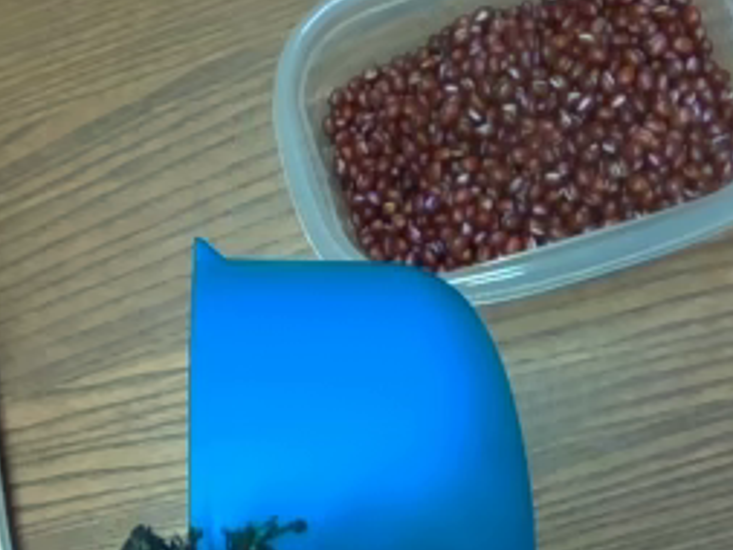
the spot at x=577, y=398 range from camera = 14.3 inches
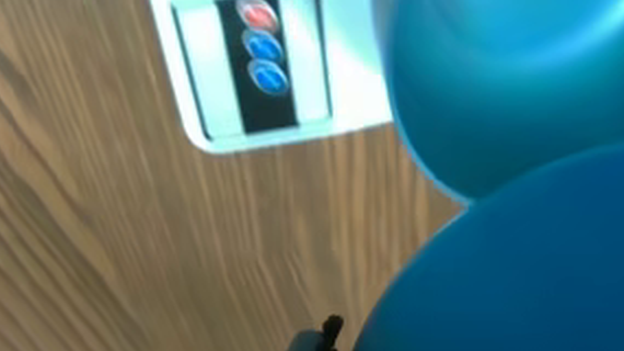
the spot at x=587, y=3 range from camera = 11.0 inches
